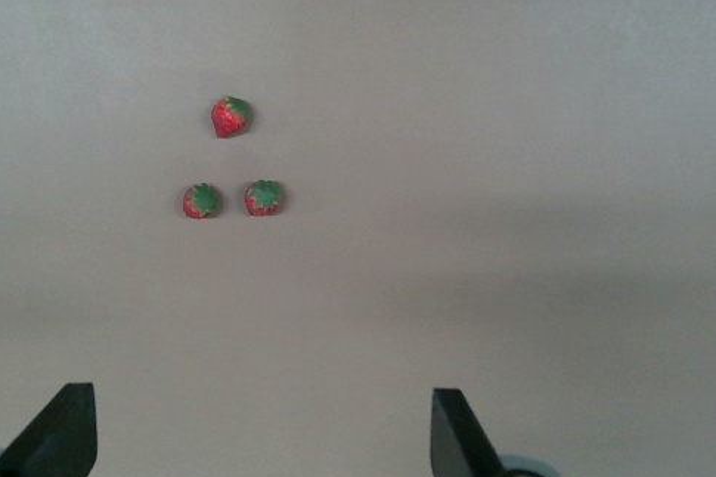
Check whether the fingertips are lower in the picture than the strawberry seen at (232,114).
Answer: Yes.
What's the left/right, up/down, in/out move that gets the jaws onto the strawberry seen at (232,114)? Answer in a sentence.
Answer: I can touch the strawberry seen at (232,114) with my fingertips by moving 51 mm left, 86 mm up and 350 mm forward.
